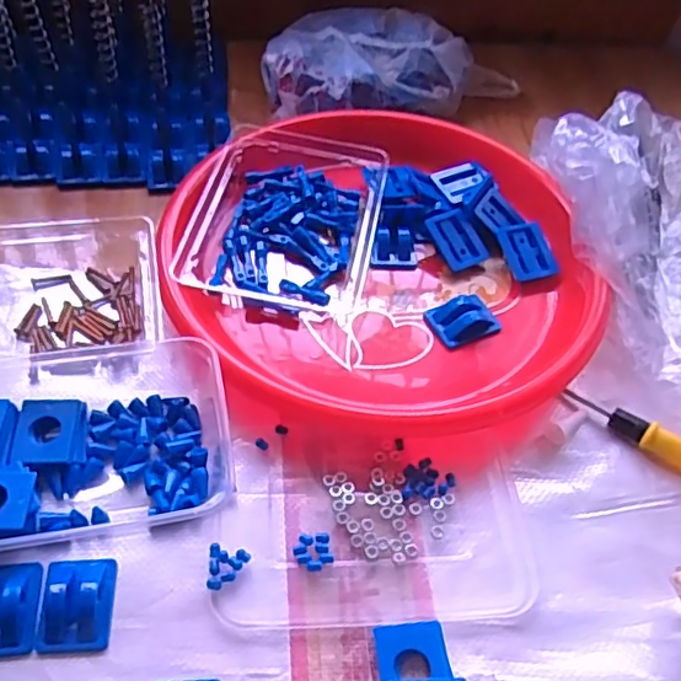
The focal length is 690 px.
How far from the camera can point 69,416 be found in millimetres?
392

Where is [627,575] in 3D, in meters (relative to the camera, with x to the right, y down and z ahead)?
(0.154, 0.126, 0.371)

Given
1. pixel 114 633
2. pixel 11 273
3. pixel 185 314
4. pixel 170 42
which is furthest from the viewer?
pixel 170 42

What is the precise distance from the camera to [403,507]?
1.244ft

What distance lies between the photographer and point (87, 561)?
13.83 inches

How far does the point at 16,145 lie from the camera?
21.69 inches

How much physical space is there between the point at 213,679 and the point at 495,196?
38.5cm

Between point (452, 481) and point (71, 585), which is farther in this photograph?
point (452, 481)

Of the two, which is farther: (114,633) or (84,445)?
(84,445)

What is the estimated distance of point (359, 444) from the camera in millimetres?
404

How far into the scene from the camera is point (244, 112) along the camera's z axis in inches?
24.96

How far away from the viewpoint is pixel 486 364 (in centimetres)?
45.3

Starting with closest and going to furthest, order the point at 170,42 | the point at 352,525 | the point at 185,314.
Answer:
the point at 352,525 → the point at 185,314 → the point at 170,42

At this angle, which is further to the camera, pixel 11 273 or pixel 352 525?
pixel 11 273

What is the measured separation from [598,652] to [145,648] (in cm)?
22.3

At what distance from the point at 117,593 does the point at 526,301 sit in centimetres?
32.5

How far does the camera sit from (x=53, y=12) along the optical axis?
0.523 meters

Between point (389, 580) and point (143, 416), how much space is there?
169mm

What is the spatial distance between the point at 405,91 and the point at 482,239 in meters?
0.175

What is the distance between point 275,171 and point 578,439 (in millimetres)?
296

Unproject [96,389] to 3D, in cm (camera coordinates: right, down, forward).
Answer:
(-15.0, 3.0, 41.9)

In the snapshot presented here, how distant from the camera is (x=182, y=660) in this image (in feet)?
1.069

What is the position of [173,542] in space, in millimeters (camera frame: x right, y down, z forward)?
(-89, 108, 364)
